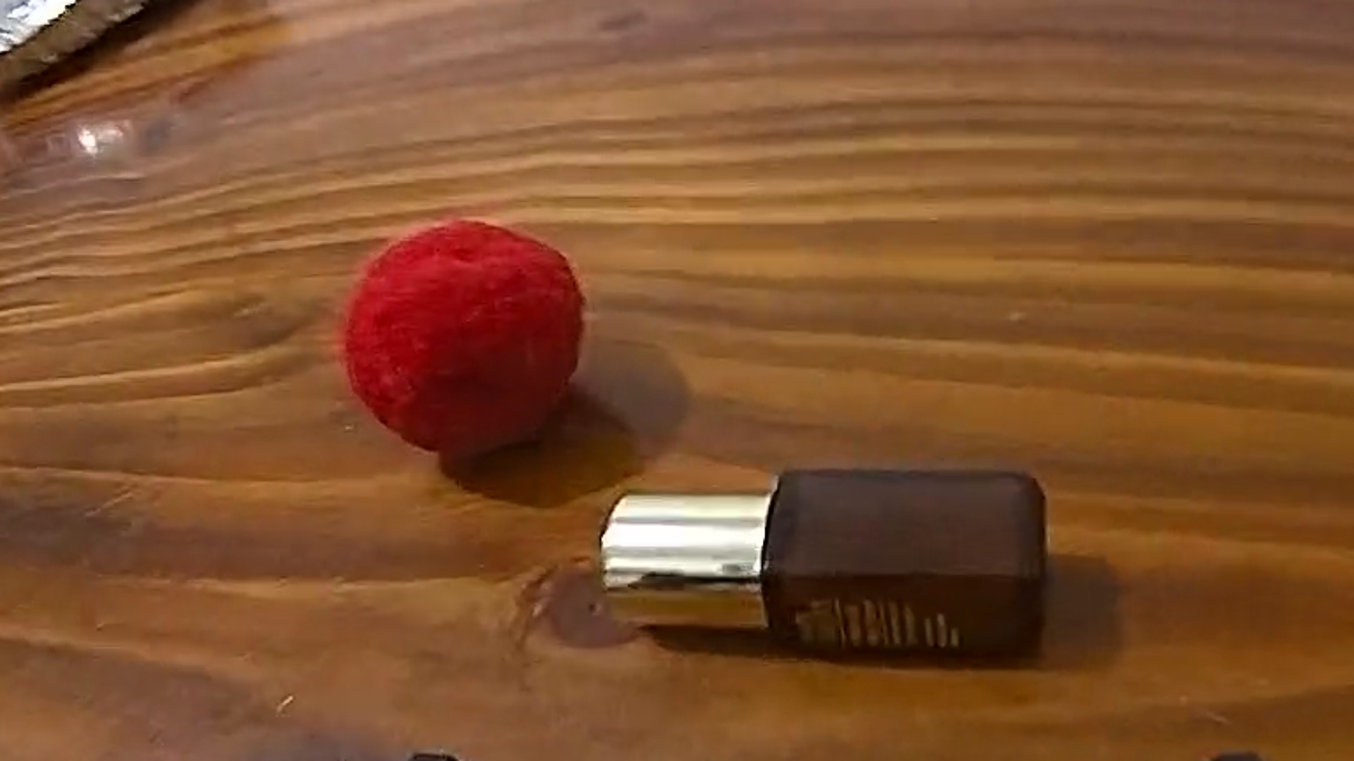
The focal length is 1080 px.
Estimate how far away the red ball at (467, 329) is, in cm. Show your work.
Real size ~ 3.9 cm
Endpoints: (402, 442), (524, 234)
Apparent size = sqrt((524 - 402)**2 + (442 - 234)**2) = 241 px
Depth = focal length * real size / apparent size = 1080 * 3.9 / 241 = 17.5 cm
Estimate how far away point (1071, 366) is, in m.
0.183
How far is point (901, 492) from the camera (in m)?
0.143
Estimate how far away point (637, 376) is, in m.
0.193
